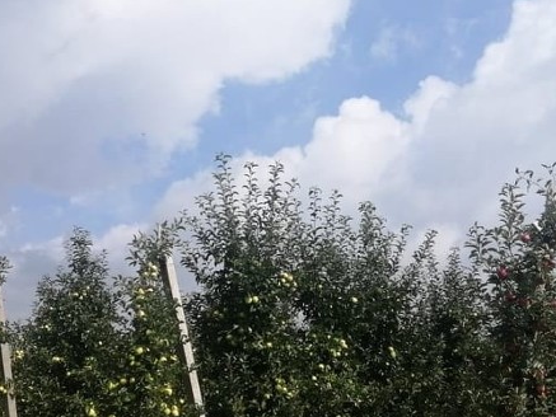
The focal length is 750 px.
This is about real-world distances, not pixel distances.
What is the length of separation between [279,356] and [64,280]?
611 cm

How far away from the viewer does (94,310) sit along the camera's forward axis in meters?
18.0

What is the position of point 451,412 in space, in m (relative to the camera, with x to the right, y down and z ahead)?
(2.94, 3.48, 12.53)

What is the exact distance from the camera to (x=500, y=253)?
1262 cm

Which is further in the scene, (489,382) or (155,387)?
(155,387)

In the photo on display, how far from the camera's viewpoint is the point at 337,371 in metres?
19.8

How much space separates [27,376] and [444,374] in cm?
1223

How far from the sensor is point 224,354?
18.4 metres

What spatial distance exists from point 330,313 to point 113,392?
22.9 feet

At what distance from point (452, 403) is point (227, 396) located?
6.63 metres

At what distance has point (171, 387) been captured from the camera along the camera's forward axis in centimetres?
1552

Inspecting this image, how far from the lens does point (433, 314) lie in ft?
77.4

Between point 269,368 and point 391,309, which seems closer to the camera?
point 269,368

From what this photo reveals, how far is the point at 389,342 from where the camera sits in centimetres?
2218

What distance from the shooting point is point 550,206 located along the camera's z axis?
42.1 feet

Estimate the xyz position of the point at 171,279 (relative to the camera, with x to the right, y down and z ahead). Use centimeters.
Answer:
(-250, 167, 1744)

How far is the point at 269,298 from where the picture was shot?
18042 millimetres

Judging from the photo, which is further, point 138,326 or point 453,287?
point 453,287

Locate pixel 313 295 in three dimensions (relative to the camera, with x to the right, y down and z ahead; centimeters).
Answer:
(95, 236, 2001)

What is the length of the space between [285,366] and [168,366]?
343 centimetres

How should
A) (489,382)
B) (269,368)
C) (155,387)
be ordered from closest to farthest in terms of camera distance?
(489,382)
(155,387)
(269,368)

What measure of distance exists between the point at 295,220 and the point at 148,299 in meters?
5.28

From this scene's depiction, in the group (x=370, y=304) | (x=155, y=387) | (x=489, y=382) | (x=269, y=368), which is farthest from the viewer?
(x=370, y=304)
